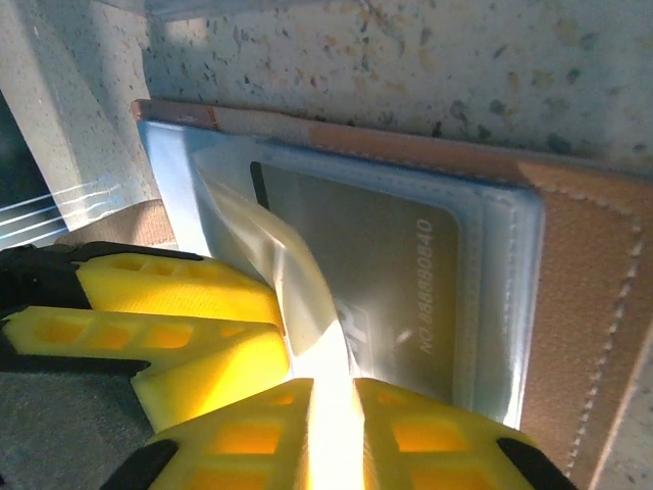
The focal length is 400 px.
the credit card at x=378, y=276 depth estimate (inches)	3.1
depth reading for the surface at x=227, y=235 (inches)	5.0
depth reading for the surface at x=235, y=182 (inches)	4.2
